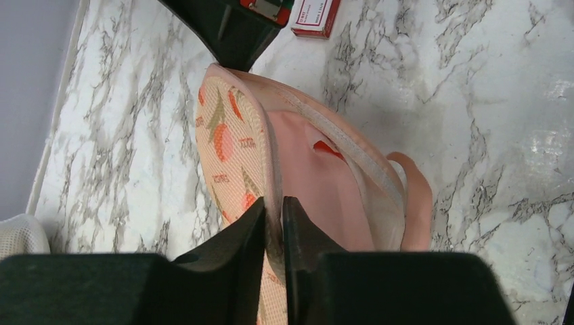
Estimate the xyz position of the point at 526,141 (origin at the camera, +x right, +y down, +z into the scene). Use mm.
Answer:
(175, -19, 215)

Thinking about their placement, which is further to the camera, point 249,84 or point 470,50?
point 470,50

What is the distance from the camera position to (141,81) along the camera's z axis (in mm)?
423

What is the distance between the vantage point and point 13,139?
50.5 centimetres

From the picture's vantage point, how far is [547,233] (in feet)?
0.67

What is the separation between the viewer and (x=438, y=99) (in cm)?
24.4

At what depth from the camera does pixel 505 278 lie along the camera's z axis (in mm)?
211

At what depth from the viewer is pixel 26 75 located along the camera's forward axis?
1.637ft

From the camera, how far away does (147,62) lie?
42.0 centimetres

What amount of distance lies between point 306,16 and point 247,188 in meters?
0.21

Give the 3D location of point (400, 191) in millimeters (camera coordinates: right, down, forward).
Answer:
(72, 17, 190)

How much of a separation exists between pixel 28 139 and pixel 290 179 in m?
0.60

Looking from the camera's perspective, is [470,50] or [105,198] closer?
[470,50]

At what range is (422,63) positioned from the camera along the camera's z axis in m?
0.25

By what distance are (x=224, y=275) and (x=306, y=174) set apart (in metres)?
0.11

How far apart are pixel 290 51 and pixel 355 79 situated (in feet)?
0.27

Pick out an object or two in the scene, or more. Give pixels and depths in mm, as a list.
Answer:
- laundry bag [227, 135]: 182 mm
